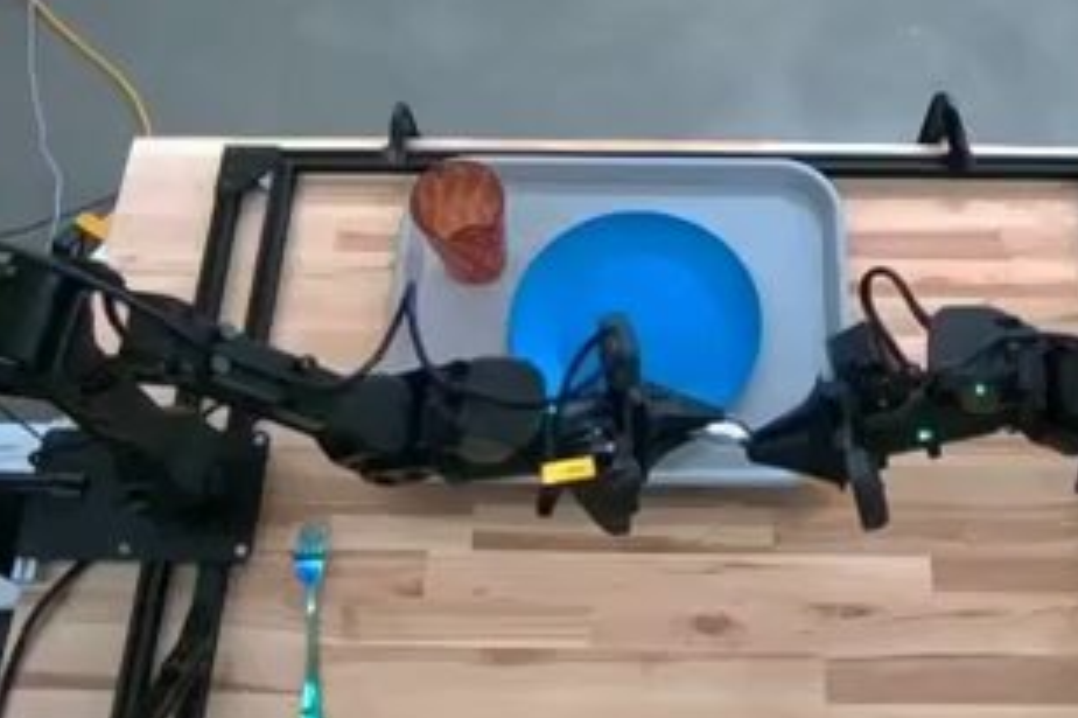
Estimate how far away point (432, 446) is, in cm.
78.3
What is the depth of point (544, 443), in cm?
81.6
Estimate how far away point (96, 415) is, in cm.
78.7
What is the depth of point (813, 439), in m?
0.855
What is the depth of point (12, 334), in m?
0.668
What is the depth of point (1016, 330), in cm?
77.5
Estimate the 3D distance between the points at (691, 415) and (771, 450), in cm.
7.2
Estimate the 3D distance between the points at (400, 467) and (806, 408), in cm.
31.7
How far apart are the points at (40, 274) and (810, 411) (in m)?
0.548
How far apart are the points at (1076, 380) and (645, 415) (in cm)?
31.8
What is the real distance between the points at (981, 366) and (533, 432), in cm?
32.3
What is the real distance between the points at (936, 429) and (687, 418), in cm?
18.9
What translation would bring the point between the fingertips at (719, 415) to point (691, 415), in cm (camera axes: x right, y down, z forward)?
-2.3, -0.1, -2.1
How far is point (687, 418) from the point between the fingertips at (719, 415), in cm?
3.3
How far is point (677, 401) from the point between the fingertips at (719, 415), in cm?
3.7
